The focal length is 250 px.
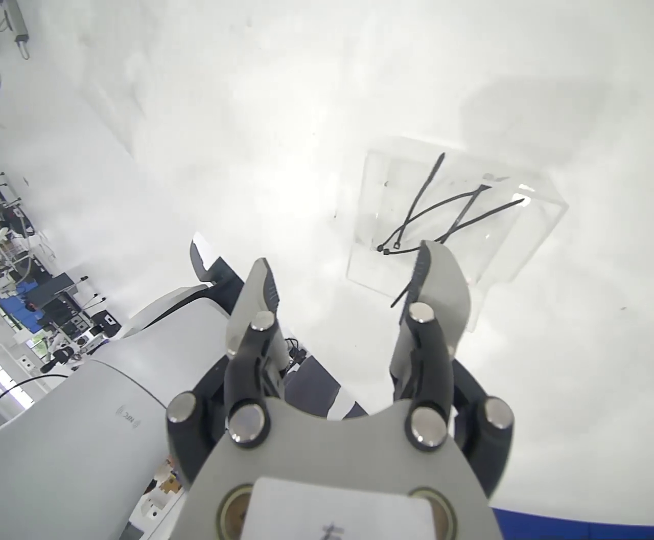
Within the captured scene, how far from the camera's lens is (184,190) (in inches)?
10.88

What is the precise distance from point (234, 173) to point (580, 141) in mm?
241

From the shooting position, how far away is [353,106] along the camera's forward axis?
0.489 feet

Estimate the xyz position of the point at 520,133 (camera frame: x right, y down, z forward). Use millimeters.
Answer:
(91, -62, 121)

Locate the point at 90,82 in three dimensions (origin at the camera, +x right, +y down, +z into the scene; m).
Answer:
(-0.292, -0.204, 0.250)

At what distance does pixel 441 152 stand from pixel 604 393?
22.2 centimetres

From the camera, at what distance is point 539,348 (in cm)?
17.9

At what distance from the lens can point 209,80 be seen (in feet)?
0.60

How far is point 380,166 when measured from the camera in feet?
0.53

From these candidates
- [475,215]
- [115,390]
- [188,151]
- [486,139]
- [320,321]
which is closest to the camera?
[486,139]

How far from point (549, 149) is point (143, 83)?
329mm

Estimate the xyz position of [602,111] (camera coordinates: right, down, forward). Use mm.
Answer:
(118, -65, 101)

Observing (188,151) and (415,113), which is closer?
(415,113)

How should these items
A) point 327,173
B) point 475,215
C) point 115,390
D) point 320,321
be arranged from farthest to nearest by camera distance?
point 115,390, point 320,321, point 327,173, point 475,215

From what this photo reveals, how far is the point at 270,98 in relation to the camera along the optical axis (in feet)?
0.56

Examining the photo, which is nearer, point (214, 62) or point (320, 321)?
point (214, 62)

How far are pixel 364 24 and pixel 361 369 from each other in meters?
0.32

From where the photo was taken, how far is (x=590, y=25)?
8.8 centimetres

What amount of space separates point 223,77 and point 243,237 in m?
0.15

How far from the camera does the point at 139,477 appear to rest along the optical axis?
0.32 m

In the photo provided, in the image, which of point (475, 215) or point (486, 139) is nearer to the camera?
point (486, 139)

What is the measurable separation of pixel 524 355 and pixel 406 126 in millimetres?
192

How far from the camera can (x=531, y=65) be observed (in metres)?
0.10
